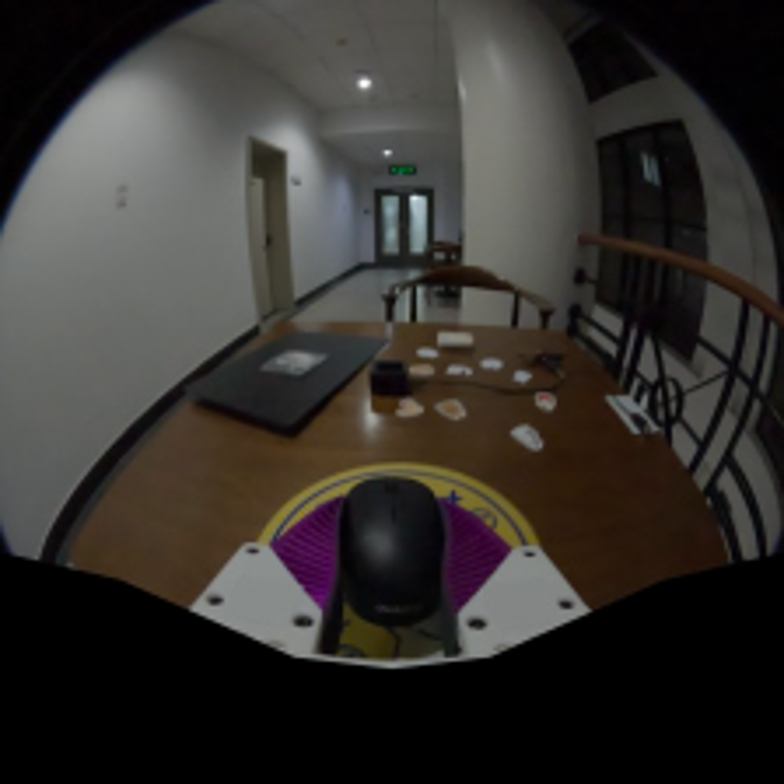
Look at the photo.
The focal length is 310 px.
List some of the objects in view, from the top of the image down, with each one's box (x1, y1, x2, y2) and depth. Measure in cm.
wooden chair: [382, 266, 556, 329]; 124.8 cm
black laptop: [186, 332, 388, 434]; 41.2 cm
small black box: [371, 360, 410, 396]; 40.5 cm
paper sticker: [536, 392, 556, 413]; 39.6 cm
paper sticker: [434, 399, 466, 420]; 38.8 cm
paper sticker: [396, 399, 424, 416]; 38.9 cm
paper sticker: [511, 424, 542, 452]; 33.2 cm

